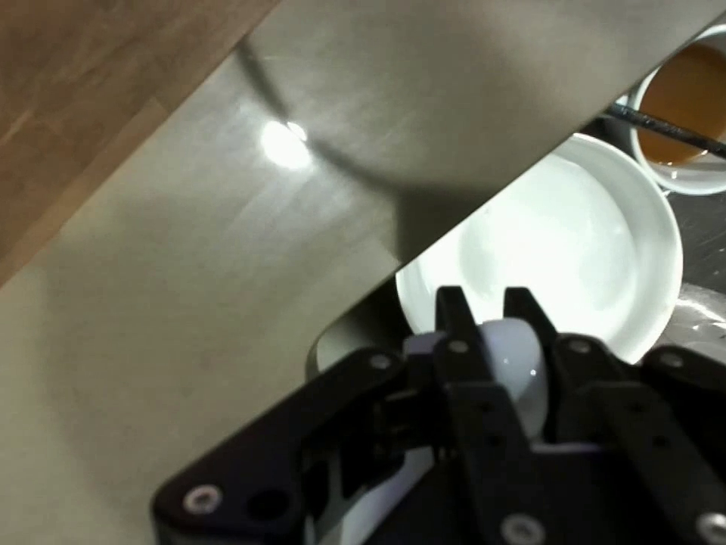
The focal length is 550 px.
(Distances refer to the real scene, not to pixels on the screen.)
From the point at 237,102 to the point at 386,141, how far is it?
0.052m

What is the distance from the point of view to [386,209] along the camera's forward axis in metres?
0.197

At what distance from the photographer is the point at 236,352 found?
223 millimetres

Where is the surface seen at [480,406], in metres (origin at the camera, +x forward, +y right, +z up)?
(0.093, 0.020, -0.023)

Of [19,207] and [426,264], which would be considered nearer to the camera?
[426,264]

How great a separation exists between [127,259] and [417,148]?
0.379ft

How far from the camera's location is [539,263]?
0.361m

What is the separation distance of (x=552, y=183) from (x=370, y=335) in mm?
150

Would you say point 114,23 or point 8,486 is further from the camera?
point 114,23

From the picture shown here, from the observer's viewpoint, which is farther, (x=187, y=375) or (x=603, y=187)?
(x=603, y=187)

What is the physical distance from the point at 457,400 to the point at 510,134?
116mm

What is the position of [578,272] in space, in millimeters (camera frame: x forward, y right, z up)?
(359, 142, 0)

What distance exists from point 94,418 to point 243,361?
72 mm

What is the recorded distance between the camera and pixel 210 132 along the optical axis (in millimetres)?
193

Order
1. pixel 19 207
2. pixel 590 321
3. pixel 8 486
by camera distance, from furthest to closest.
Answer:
pixel 19 207 > pixel 590 321 > pixel 8 486

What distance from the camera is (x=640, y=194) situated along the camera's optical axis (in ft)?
1.021

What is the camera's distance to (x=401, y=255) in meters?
0.202

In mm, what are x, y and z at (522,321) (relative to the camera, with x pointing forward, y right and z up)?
(140, 41, -12)

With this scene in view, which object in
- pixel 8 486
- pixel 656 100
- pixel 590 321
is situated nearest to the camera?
pixel 8 486

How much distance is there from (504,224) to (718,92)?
14.5 cm

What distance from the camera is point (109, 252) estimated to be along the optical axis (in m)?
0.213

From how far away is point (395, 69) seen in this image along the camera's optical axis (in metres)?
0.180

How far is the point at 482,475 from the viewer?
0.078 m
